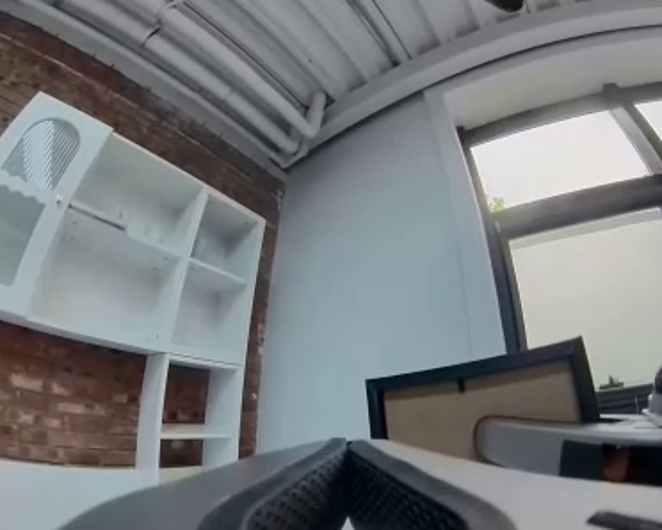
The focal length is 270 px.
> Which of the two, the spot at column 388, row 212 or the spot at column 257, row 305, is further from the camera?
spot at column 257, row 305
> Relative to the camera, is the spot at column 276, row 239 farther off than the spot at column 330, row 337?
yes
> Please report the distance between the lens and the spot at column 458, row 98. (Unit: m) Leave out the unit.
1.30
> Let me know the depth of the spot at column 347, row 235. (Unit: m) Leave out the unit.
1.29
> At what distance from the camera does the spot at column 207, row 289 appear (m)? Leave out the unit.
1.08
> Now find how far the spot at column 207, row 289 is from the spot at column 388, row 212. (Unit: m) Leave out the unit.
0.85
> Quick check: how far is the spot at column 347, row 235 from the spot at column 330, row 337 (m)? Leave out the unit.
0.49
